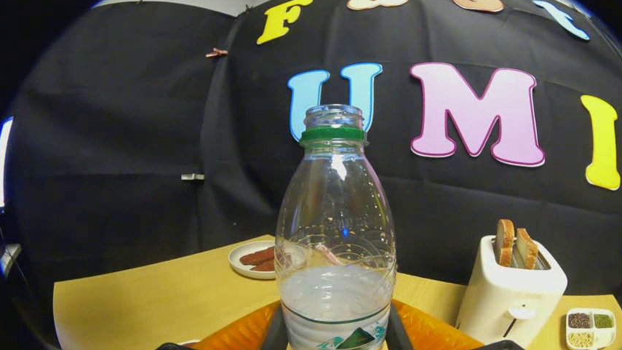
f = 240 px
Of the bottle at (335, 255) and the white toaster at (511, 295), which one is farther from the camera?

white toaster

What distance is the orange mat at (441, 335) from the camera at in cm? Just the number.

7.3

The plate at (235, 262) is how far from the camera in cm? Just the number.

54.5

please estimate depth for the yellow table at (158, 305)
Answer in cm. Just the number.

31.9

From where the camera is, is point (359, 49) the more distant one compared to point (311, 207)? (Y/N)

Y

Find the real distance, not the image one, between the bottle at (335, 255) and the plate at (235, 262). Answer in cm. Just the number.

54.1

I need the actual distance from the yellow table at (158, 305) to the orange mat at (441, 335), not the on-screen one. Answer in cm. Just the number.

47.8

